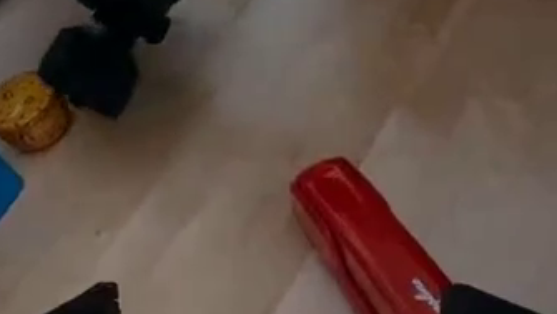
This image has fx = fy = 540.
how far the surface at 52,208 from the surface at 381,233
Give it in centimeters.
~25 cm

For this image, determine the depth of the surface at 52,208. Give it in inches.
~16 in

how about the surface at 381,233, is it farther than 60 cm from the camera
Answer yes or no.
no

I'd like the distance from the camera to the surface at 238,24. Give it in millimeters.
~493 mm

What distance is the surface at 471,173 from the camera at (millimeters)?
~353 mm

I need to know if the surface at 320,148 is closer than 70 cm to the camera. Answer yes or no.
yes

